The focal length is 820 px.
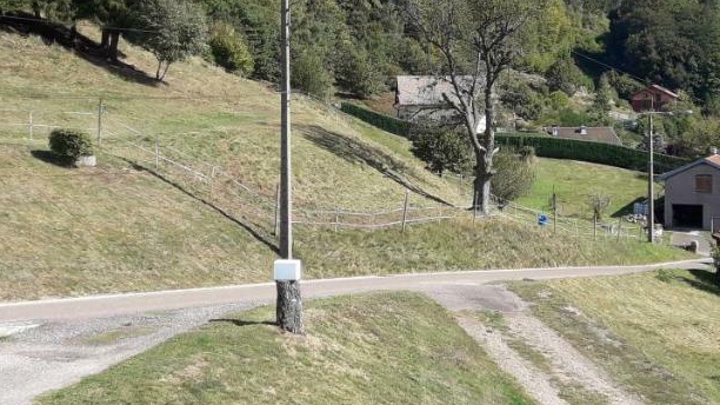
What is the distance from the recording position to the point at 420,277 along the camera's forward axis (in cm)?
3203

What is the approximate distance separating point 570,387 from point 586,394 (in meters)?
0.53

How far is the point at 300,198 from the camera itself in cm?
3654

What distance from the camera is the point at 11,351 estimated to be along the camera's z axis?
54.2 feet

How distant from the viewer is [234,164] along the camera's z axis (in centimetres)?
3793

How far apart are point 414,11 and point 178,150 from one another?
13.7 meters

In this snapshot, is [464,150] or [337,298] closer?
[337,298]

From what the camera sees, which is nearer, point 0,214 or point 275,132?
point 0,214

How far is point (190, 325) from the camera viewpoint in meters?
19.2

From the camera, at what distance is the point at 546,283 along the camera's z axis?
3185cm

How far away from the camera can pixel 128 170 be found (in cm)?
3304

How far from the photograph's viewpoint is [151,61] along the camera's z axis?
5999cm

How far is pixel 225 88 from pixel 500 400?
44.4 meters

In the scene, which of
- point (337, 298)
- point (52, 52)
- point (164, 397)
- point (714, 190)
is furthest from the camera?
point (714, 190)

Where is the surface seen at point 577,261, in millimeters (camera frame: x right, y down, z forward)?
(10260, 2771, 38637)

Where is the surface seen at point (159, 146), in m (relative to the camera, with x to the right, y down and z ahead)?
(-8.94, -2.54, 37.00)

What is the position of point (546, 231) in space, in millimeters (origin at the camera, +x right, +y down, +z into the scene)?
(9286, 1401, 40649)

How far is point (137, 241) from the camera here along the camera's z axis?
90.4ft

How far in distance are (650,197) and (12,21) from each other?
4095 cm

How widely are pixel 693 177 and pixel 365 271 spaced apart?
41740mm

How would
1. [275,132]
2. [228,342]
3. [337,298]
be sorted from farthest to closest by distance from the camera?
[275,132] > [337,298] > [228,342]

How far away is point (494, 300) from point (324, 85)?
2054 inches
